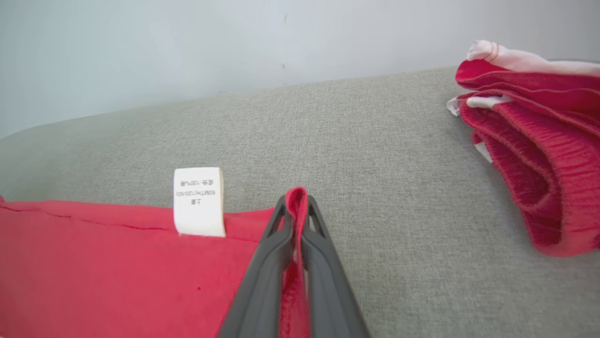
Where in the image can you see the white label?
(199,201)

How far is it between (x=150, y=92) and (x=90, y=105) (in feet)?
0.750

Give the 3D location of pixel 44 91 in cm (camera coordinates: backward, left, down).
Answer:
(-62.8, 73.4, -22.5)

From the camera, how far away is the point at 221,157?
21.2 centimetres

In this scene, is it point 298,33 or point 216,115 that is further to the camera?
point 298,33

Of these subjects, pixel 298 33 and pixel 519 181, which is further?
pixel 298 33

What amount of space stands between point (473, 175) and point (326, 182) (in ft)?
0.333

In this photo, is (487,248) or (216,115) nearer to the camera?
(487,248)

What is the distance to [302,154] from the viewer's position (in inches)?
7.72

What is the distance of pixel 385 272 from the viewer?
131mm

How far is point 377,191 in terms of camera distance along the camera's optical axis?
0.532 ft

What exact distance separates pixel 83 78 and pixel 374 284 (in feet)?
2.658

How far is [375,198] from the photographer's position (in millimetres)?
159

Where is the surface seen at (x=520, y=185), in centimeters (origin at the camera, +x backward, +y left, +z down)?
(-13.1, -12.9, 1.0)

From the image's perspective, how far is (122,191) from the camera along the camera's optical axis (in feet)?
0.689

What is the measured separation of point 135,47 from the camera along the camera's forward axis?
49.8 centimetres

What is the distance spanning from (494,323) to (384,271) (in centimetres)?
5.6

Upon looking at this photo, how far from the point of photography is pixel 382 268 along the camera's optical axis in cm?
13.3
